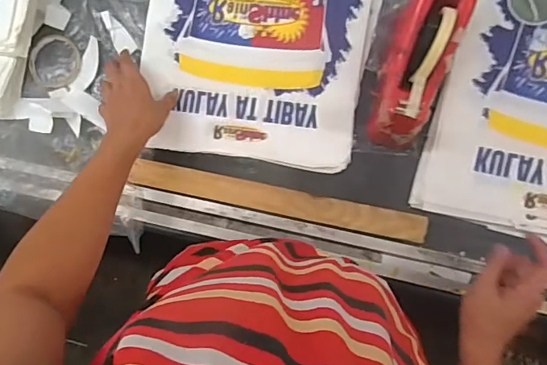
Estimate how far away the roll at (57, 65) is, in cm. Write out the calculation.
Edges: (53, 31), (53, 90)
Actual size: about 9.5 cm
Apparent size = 90 - 31 = 59 px
Focal length: about 450 px
Depth = focal length * actual size / apparent size = 450 * 9.5 / 59 = 72.5 cm
